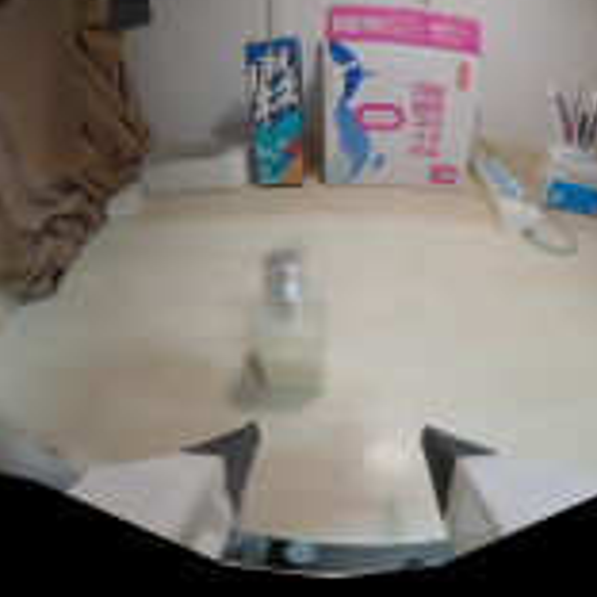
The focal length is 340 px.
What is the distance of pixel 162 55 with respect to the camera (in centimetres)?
49.5

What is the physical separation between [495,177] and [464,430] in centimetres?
41.0

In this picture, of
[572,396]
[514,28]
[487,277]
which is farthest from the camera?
[514,28]

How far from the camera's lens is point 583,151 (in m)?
0.369

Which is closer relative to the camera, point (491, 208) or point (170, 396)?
point (170, 396)

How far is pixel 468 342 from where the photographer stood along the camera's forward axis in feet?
0.877

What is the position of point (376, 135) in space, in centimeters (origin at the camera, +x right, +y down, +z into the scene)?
(10.7, -23.0, 42.4)

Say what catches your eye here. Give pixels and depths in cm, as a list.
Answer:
- pink-and-white box (399, 97): 37.8 cm
- light wooden desk (480, 327): 27.7 cm
- white box (197, 166): 48.9 cm
- power strip (514, 193): 39.8 cm
- blue carton (277, 112): 41.7 cm
- pen holder (575, 170): 36.2 cm

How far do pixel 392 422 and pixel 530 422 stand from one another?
11.3cm

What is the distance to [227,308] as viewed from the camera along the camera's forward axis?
1.061ft

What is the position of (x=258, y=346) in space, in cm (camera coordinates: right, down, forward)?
(-2.7, 3.2, 21.9)

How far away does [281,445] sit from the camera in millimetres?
221

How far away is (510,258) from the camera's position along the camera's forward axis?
344mm

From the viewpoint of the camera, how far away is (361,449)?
0.698 ft

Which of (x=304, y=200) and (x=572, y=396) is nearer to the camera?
(x=572, y=396)

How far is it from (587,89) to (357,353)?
0.741 meters

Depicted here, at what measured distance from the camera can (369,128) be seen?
41.8cm

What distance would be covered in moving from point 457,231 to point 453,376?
0.733 feet
